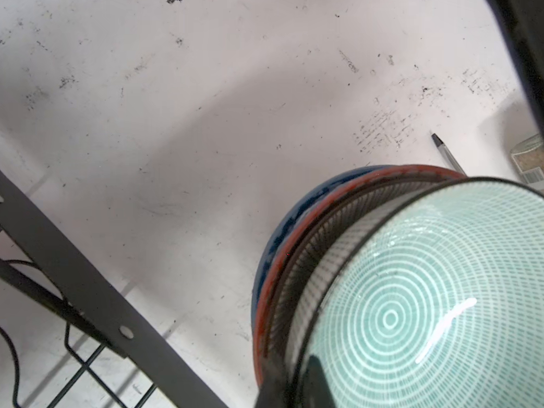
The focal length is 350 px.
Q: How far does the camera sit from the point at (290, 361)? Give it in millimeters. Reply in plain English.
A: The depth is 90 mm.
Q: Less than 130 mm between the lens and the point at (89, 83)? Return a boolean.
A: False
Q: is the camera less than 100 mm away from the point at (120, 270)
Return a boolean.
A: False
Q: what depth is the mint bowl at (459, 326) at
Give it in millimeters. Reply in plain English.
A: Roughly 139 mm from the viewpoint.
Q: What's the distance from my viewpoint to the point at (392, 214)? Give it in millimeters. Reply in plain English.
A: Close to 92 mm.
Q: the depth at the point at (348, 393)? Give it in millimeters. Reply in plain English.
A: It's roughly 130 mm from the lens.
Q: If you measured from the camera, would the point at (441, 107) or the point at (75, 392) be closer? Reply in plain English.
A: The point at (75, 392), I think.
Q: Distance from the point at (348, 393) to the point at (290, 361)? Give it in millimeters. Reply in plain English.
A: Around 53 mm, point to point.
